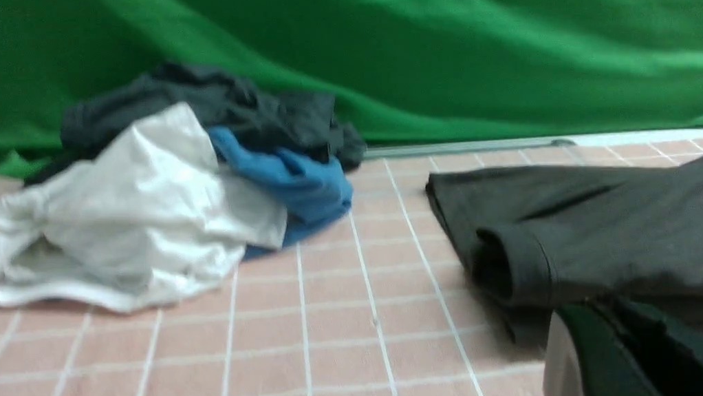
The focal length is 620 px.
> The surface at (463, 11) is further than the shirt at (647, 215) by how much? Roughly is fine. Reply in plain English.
The depth gap between the shirt at (647, 215) and the farther surface at (463, 11) is 0.16 meters.
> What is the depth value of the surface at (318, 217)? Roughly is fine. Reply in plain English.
Measured from the camera, the surface at (318, 217) is 0.51 meters away.
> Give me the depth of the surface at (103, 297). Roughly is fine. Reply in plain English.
From the lens, the surface at (103, 297) is about 0.43 meters away.
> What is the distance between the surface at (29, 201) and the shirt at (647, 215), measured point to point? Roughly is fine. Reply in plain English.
The surface at (29, 201) and the shirt at (647, 215) are 0.46 meters apart.
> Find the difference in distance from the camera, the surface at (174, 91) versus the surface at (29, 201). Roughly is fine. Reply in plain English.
The extra depth of the surface at (174, 91) over the surface at (29, 201) is 0.07 meters.
